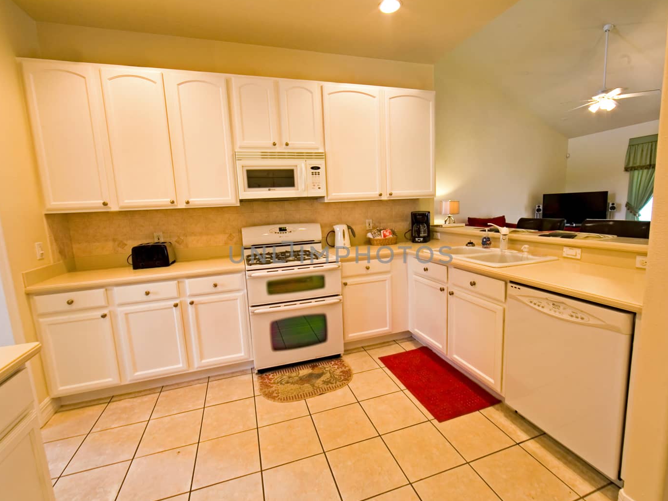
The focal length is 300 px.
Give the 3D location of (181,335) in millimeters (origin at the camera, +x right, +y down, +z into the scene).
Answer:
(-1122, 631, 2237)

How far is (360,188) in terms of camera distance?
2.76 metres

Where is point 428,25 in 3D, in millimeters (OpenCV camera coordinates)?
(761, -1800, 2414)

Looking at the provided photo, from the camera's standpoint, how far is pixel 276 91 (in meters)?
2.45

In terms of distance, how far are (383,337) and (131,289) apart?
6.87 ft

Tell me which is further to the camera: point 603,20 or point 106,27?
point 603,20

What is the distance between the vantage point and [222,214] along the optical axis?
8.90 ft

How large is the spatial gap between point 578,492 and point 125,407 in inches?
105

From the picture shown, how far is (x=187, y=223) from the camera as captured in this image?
2644 millimetres

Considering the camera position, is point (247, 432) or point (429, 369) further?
point (429, 369)

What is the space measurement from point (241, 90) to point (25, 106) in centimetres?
141

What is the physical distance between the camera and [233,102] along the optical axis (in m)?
2.36

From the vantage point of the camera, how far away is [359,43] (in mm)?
2648

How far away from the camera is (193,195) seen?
2384 millimetres

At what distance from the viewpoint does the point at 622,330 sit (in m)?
1.18

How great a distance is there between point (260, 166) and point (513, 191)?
224 inches

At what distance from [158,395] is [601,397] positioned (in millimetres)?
2653

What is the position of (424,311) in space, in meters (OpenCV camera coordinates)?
(0.78, 0.53, 2.57)

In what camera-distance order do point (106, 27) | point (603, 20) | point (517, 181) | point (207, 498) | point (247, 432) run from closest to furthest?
point (207, 498)
point (247, 432)
point (106, 27)
point (603, 20)
point (517, 181)

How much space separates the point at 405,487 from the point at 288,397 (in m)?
0.96

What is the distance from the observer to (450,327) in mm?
2221

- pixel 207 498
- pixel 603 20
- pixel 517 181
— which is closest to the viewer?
pixel 207 498

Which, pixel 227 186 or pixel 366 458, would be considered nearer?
pixel 366 458
